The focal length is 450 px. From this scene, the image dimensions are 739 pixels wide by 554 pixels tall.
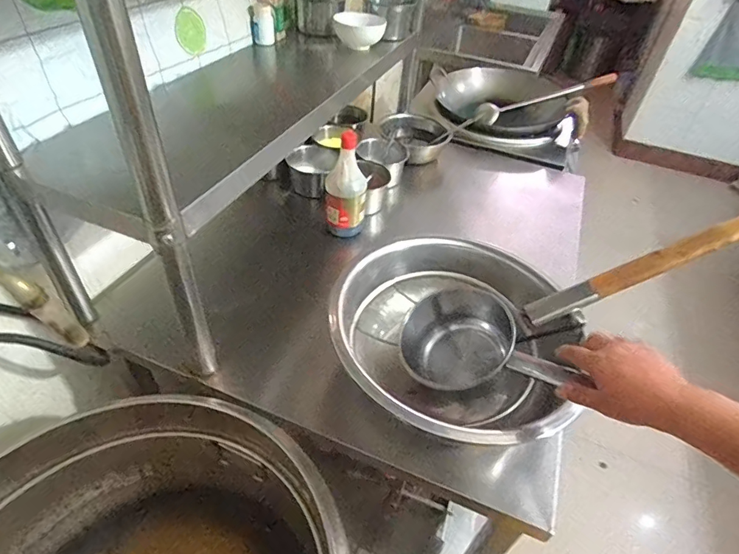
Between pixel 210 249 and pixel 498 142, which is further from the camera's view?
pixel 498 142

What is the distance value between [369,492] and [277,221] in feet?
2.21

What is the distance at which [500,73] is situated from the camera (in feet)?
4.70

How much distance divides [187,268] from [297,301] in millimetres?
582

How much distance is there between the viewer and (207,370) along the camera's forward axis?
0.68 m

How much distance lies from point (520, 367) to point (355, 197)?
486 millimetres

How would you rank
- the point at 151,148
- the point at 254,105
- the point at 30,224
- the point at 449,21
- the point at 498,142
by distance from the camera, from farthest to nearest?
the point at 449,21 → the point at 498,142 → the point at 254,105 → the point at 30,224 → the point at 151,148

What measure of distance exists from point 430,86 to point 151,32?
0.91 meters

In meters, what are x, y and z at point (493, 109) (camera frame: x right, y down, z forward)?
(0.381, -0.511, 1.379)

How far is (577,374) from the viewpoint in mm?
536

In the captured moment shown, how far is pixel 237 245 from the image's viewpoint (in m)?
1.10

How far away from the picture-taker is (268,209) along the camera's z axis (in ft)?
3.68

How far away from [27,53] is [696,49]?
9.104ft

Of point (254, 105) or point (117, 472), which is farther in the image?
point (254, 105)

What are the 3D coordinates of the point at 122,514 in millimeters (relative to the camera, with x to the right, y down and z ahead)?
(-408, 392, 745)

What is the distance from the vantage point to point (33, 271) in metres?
0.66

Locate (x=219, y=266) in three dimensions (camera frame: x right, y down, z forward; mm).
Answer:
(-357, -24, 1073)

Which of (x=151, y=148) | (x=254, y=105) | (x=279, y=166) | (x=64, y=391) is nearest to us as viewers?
(x=151, y=148)

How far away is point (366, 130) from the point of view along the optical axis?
117.8cm

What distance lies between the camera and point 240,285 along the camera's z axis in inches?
42.94

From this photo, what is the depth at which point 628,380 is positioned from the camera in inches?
17.84

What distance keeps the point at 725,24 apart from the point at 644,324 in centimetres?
151.6

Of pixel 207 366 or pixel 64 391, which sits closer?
pixel 207 366
